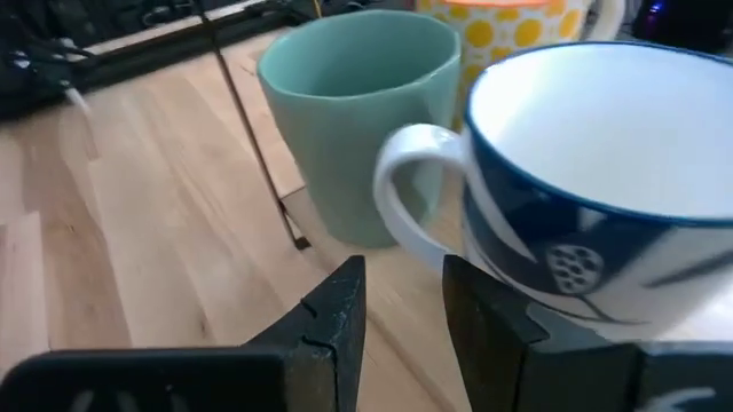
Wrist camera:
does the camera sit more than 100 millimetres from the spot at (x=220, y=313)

yes

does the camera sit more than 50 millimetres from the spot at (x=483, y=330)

yes

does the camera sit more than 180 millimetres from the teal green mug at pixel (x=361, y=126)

no

